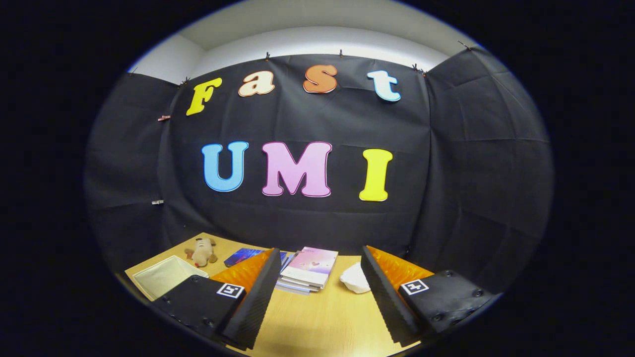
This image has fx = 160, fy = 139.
Operator: I want the one farther from the camera, the spot at column 302, row 92 or the small beige plush toy @ column 202, row 252. Reply in plain English.
Robot: The spot at column 302, row 92, by depth.
Operator: I'm wondering how far the black cloth wall @ column 298, row 217 is from the spot at column 342, row 218. Reply in plain English.
Robot: It's about 23.2cm.
Operator: Give me the depth of the spot at column 329, row 219. Reply in plain English.
Robot: That's 84.6cm.
Operator: Depth to the black cloth wall @ column 298, row 217, please. Reply in plain English.
Robot: I'd say 84.4cm.
Operator: Estimate the distance between the camera and the spot at column 437, row 103. Reply in plain English.
Robot: Around 70.3cm.
Operator: Tell me if the spot at column 342, row 218 is nearer to the camera than 100cm.
Robot: Yes.
Operator: Next, the distance between the spot at column 302, row 92 and the small beige plush toy @ column 202, row 252. Reply in plain English.
Robot: I get 107.9cm.
